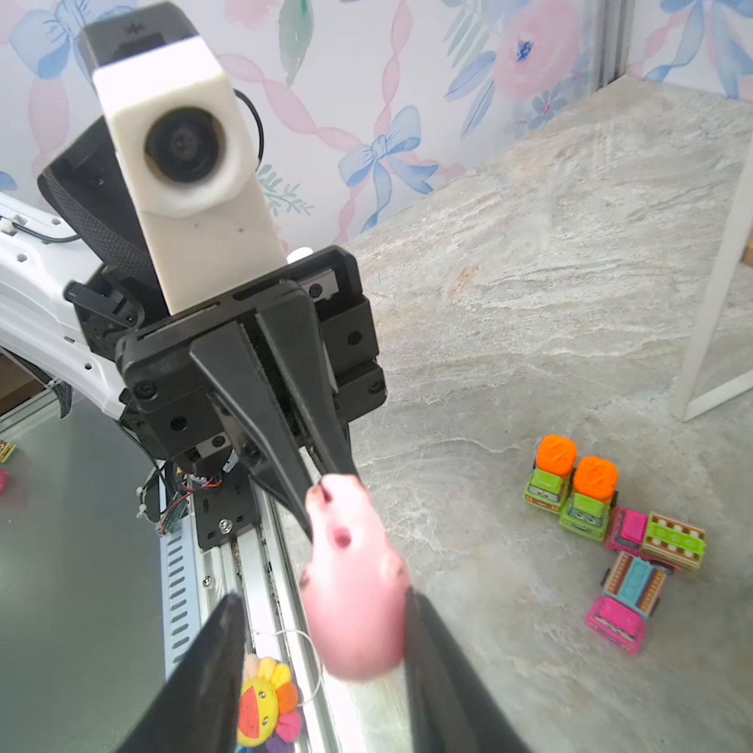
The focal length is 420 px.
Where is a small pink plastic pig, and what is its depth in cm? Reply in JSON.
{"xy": [356, 576], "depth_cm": 9.2}
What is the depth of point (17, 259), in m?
0.264
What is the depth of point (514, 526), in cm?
34.1
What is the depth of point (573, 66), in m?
0.677
